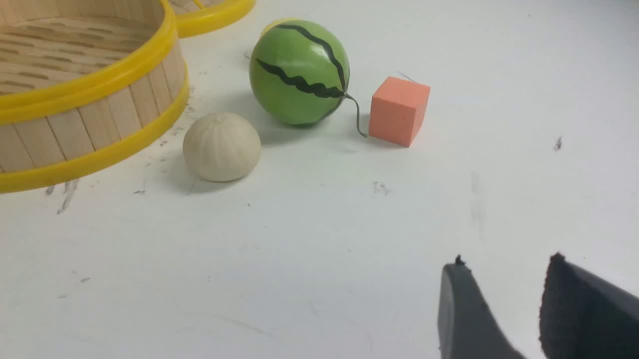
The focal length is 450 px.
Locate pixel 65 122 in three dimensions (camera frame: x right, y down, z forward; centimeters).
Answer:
(-16.6, -4.1, 28.7)

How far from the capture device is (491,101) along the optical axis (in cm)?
38.8

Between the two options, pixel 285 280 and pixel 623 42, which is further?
pixel 623 42

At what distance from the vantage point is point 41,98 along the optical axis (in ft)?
0.895

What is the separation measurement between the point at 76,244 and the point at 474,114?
30.4 centimetres

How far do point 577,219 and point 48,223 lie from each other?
335 millimetres

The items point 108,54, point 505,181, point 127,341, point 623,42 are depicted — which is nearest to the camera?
point 127,341

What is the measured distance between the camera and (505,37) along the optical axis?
475 millimetres

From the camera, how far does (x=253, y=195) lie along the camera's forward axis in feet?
0.999

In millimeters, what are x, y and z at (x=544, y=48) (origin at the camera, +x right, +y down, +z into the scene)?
(217, -140, 458)

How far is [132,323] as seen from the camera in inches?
9.30

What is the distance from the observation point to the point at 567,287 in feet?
0.337

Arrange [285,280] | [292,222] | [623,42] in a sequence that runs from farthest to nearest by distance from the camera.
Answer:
1. [623,42]
2. [292,222]
3. [285,280]

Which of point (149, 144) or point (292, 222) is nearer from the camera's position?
point (292, 222)

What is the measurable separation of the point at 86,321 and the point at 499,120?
32.1cm

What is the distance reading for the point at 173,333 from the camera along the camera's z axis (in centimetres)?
23.3

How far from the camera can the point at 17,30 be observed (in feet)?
1.352

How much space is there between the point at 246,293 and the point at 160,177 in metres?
0.117

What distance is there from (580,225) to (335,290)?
163mm

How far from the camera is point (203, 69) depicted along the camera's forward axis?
41.9cm

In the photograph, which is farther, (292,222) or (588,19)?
(588,19)

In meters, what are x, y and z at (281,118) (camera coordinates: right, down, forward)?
(-0.036, -0.052, 0.341)

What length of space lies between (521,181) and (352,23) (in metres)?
0.272
